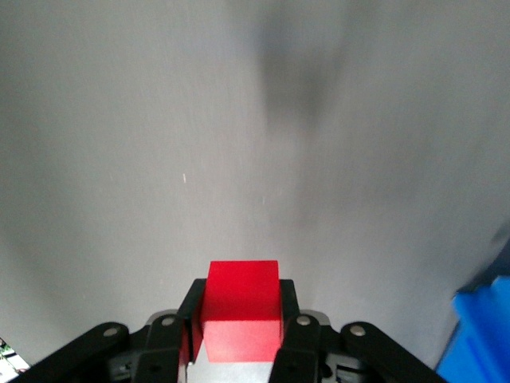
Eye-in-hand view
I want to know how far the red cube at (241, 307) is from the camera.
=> approx. 0.130 metres
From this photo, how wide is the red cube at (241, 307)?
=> approx. 0.033 metres
